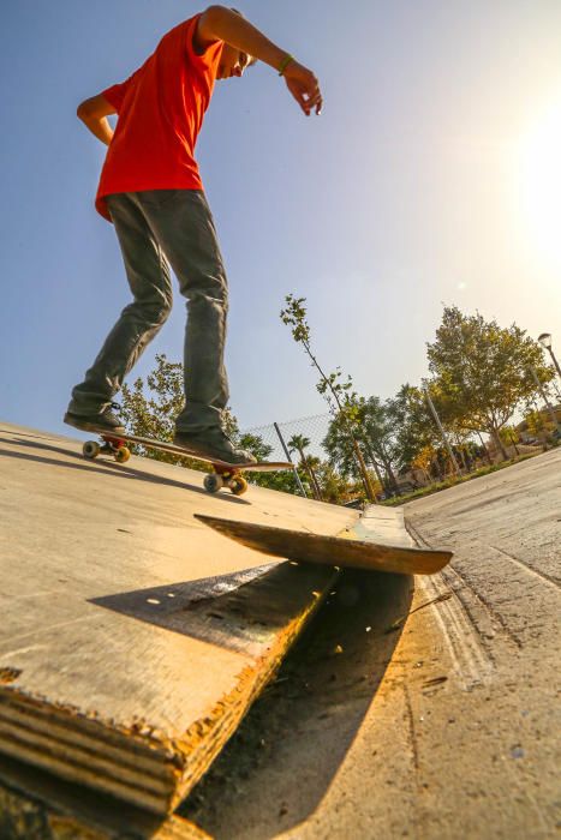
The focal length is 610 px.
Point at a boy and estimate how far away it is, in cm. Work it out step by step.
Position in the image: (173, 215)
Opposite edges: (177, 442), (195, 17)
Apparent size = √((195 - 177)² + (442 - 17)²) = 425 px
Physical size ≈ 139.5 cm
Depth = focal length · physical size / apparent size = 610 · 139.5 / 425 = 200.2 cm
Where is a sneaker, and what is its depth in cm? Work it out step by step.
Position in the image: (213, 445)
Opposite edges: (175, 433), (256, 459)
Apparent size = √((256 - 175)² + (459 - 433)²) = 85 px
Physical size ≈ 27.0 cm
Depth = focal length · physical size / apparent size = 610 · 27.0 / 85 = 193.8 cm
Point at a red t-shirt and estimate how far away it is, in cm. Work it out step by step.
Position in the image: (159, 118)
Opposite edges: (108, 219), (197, 15)
Apparent size = √((197 - 108)² + (219 - 15)²) = 223 px
Physical size ≈ 74.0 cm
Depth = focal length · physical size / apparent size = 610 · 74.0 / 223 = 202.4 cm
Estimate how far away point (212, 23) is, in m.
1.915
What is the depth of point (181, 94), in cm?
202.8
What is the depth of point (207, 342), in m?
1.911
